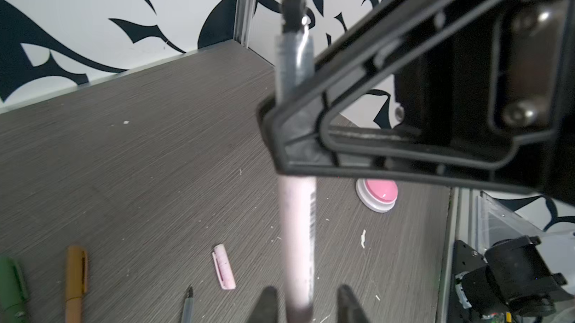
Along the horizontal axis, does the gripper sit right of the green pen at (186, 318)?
yes

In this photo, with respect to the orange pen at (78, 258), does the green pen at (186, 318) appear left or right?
right

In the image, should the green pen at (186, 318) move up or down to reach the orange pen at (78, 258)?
up

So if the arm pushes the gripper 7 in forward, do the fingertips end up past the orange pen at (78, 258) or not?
yes

